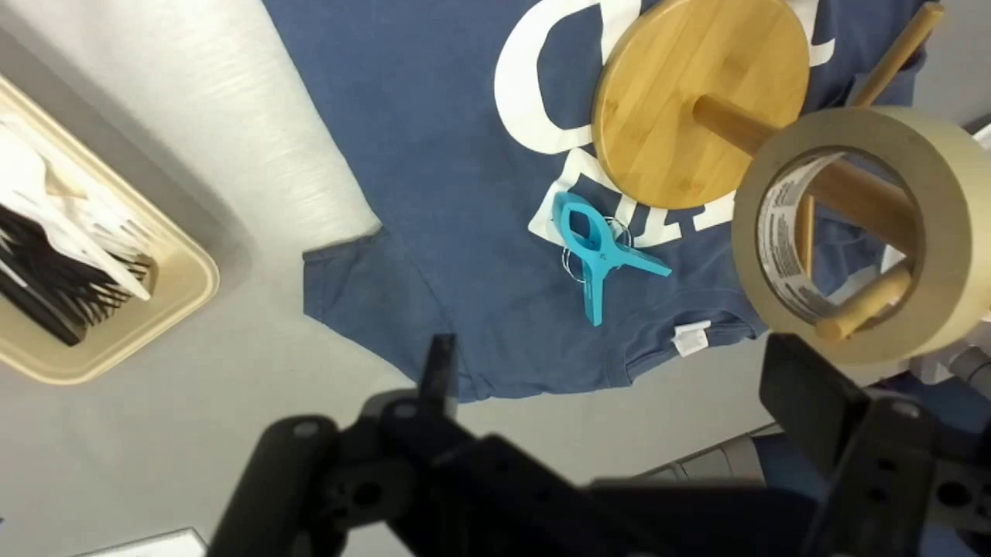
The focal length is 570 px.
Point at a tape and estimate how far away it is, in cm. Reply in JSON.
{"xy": [927, 152], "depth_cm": 20.3}
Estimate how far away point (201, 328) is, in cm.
44.4
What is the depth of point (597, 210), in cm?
45.1
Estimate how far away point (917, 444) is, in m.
0.100
